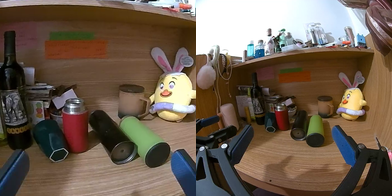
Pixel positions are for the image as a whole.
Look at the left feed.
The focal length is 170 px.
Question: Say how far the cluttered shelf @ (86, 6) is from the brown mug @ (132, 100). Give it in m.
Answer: Approx. 0.335 meters.

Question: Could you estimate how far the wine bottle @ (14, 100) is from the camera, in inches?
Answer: Approx. 14.1 inches.

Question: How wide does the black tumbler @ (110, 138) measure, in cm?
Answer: Approx. 5.8 centimeters.

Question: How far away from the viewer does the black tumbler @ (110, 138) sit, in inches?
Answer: Approx. 15.0 inches.

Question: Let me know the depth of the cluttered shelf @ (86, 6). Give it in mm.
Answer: Approx. 327 millimeters.

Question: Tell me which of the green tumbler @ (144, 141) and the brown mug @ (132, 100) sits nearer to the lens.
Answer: The green tumbler.

